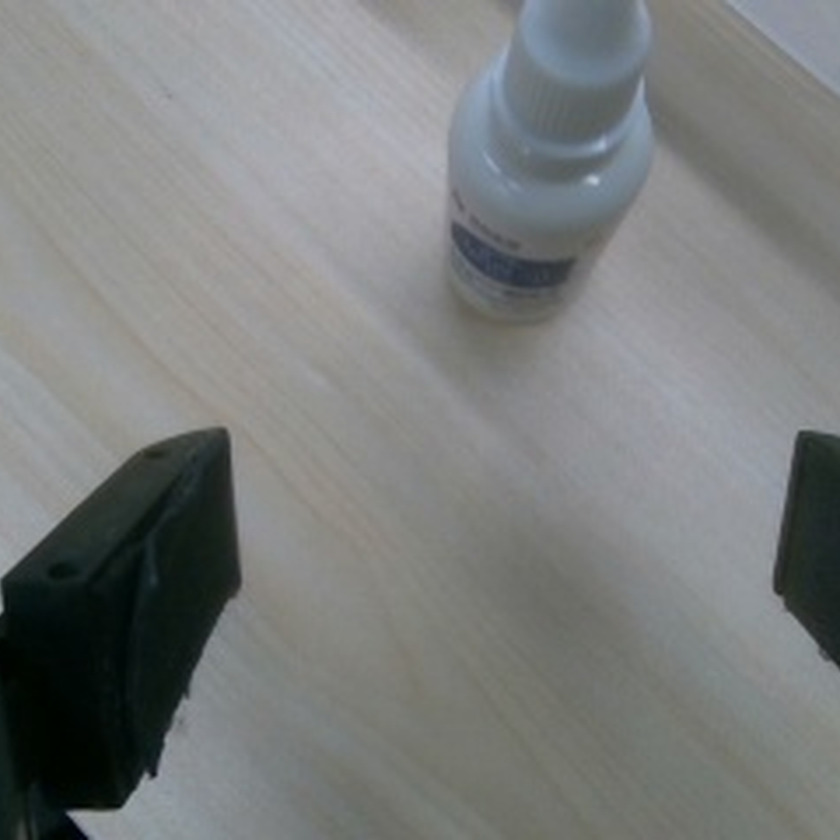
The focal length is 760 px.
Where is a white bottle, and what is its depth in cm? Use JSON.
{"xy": [554, 131], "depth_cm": 10.0}
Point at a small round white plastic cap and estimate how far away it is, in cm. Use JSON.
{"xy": [579, 43], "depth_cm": 8.8}
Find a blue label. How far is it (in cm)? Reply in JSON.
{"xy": [523, 271], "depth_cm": 12.7}
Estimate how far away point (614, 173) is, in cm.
10.8
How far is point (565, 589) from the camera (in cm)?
15.2
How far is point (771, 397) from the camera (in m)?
0.16
